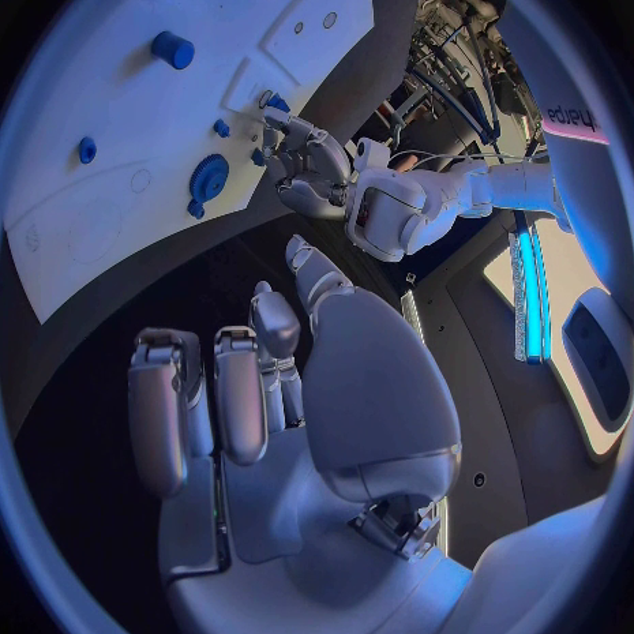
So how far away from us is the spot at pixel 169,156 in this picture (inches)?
4.9
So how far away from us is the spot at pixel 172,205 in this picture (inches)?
6.9
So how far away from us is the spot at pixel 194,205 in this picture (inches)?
8.1
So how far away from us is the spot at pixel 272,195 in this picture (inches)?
17.5
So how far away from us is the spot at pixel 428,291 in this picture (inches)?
88.2
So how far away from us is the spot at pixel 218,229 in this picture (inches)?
13.3
